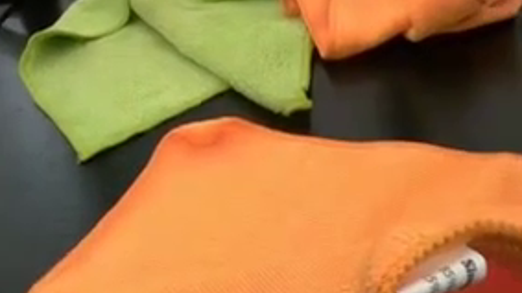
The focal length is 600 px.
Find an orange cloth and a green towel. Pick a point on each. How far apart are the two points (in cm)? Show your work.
Orange cloth: at (272, 225), depth ≈ 27.9 cm
Green towel: at (165, 39), depth ≈ 44.9 cm
Difference in the image plane ≈ 17.2 cm
Depth difference = 44.9 - 27.9 = 17.0 cm
Total distance = √(difference in the image plane² + depth difference²) = √(17.2² + 17.0²) = 24.2 cm
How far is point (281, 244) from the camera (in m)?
0.267
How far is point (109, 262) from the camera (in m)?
0.267
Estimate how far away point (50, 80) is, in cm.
43.0
